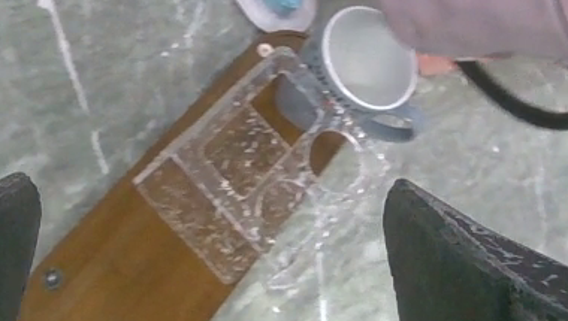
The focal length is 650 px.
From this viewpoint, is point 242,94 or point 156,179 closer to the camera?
point 242,94

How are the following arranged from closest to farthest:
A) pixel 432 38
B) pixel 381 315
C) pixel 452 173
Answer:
pixel 432 38 → pixel 381 315 → pixel 452 173

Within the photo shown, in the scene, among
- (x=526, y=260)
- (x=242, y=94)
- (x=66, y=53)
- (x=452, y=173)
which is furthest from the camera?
(x=452, y=173)

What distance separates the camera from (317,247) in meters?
0.483

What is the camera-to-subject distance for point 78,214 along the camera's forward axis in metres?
0.408

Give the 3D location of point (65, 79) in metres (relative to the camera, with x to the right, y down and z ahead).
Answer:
(-0.149, -0.055, 0.424)

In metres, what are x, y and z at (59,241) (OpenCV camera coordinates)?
(-0.142, 0.050, 0.400)

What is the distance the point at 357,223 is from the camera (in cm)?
50.4

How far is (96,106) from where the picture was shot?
0.429 m

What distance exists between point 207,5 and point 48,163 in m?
0.174

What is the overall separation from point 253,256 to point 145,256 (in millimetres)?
70

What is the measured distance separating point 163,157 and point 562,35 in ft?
0.790

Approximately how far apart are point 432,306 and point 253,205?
238 mm

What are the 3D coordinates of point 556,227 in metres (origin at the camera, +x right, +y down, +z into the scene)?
(0.241, 0.058, 0.598)

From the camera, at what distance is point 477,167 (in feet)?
1.882

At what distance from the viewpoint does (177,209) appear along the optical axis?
1.337ft

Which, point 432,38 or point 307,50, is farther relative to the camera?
point 307,50

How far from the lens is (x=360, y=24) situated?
413 millimetres

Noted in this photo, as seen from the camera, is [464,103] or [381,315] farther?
[464,103]

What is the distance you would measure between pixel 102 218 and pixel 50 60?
0.118m

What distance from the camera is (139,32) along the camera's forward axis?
45.7cm

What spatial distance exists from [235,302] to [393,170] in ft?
0.568

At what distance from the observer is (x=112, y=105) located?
1.429ft
